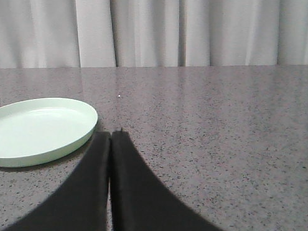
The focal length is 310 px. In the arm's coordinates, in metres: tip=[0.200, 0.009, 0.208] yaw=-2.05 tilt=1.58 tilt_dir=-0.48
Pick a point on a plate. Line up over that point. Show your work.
Plate: pixel (30, 130)
Spot straight below the gripper: (113, 220)
Gap right in the picture ≈ -0.121 m
Gap up in the picture ≈ 0.298 m
Picture right, in the arm's axes = (cos(yaw), sin(yaw)) = (cos(-2.05), sin(-2.05)) = (-0.461, -0.887)
Picture up, in the arm's axes = (-sin(yaw), cos(yaw)) = (0.887, -0.461)
Move = gap right × picture right + gap up × picture up = -0.121 × (-0.461, -0.887) + 0.298 × (0.887, -0.461) = (0.320, -0.030) m
Goal = tip + move = (0.200, 0.009) + (0.320, -0.030) = (0.520, -0.021) m
Length of the move = √(0.320² + (-0.030)²) = 0.321 m
Lined up already (within 0.02 m)? 0.321 ≥ 0.02, so no
